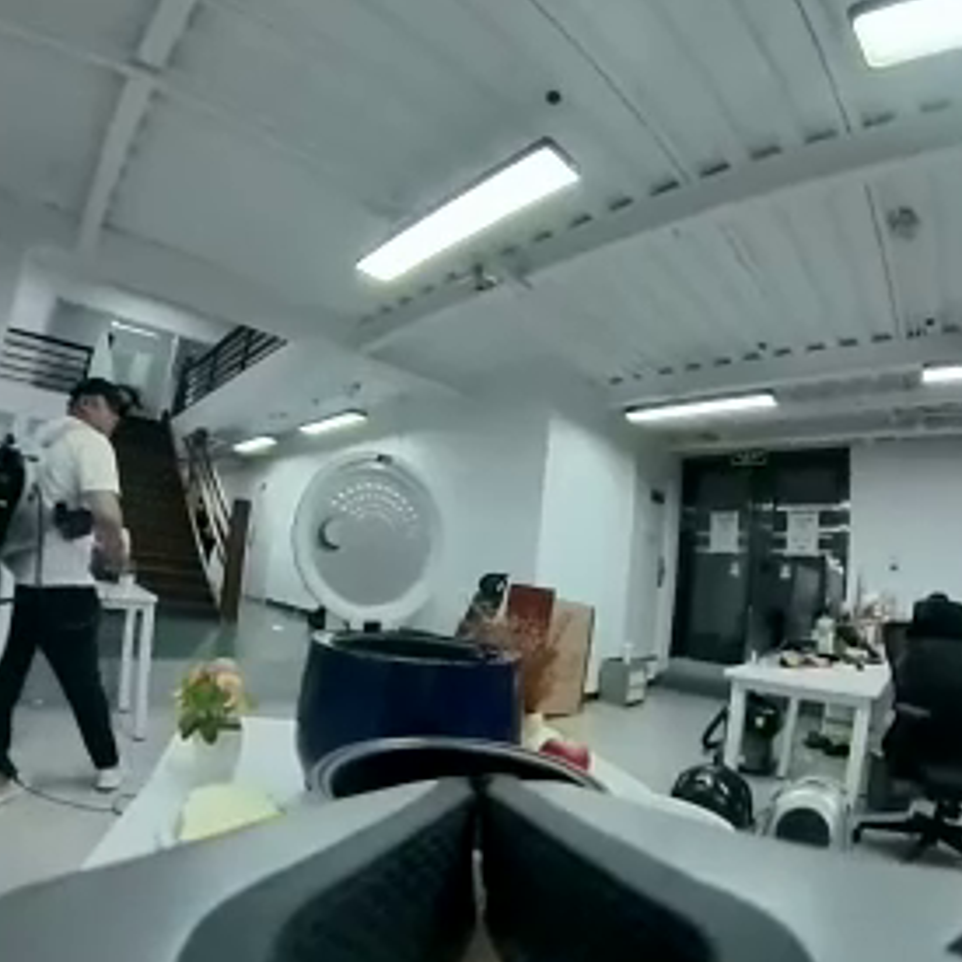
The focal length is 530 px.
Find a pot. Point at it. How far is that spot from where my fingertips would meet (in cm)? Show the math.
Where the fingertips would meet: at (504, 767), depth: about 11.0 cm
Pot: at (372, 683), depth: about 55.1 cm
Ahead = object depth - fingertip depth = 55.1 - 11.0 = 44.1 cm
Right of the fingertips: about -11.1 cm
Down from the fingertips: about 11.8 cm
Distance = sqrt(ahead^2 + right^2 + down^2) = sqrt(44.1^2 + (-11.1)^2 + 11.8^2) = 47.0 cm
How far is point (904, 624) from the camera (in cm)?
195.7
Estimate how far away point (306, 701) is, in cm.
59.5
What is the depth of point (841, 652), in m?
2.44
